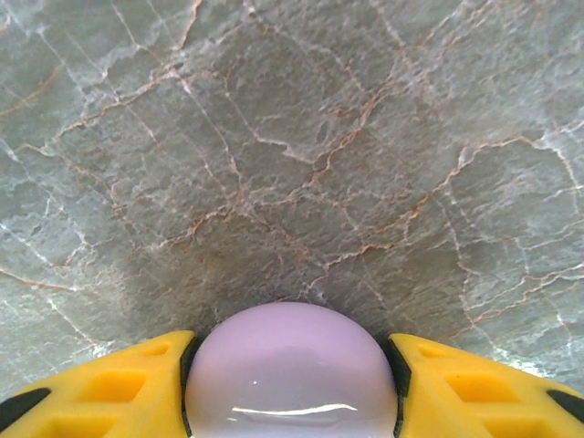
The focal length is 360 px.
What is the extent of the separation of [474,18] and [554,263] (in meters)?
0.056

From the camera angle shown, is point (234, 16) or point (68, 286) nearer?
point (234, 16)

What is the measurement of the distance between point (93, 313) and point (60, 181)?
0.118 feet

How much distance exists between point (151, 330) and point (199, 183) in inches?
1.75

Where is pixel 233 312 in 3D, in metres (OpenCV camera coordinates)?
(-0.016, 0.024, 0.090)

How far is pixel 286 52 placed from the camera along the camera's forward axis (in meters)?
0.066

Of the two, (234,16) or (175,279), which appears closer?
(234,16)

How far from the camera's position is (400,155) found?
0.072 m

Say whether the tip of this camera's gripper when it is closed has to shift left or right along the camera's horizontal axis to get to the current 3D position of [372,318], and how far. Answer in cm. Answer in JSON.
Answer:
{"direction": "right", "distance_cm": 1.9}

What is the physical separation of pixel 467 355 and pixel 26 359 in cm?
11.6

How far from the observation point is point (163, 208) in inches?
3.13

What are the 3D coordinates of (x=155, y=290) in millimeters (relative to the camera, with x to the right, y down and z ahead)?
(-35, 19, 88)

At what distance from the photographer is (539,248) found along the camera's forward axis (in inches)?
3.09

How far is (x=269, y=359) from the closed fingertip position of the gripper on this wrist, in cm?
1.7

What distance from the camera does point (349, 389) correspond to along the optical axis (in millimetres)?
78

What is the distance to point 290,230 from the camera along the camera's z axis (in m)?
0.080

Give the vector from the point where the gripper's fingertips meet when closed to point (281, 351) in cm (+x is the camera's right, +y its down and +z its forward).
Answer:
(-0.3, -0.5, -1.5)

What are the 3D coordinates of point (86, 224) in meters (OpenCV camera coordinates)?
(-0.049, 0.002, 0.082)

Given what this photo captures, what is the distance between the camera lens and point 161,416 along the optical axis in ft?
0.209

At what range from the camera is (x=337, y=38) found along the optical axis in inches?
2.54

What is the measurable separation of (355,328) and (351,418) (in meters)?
0.020

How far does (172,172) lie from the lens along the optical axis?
0.076 meters

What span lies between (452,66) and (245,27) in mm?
38
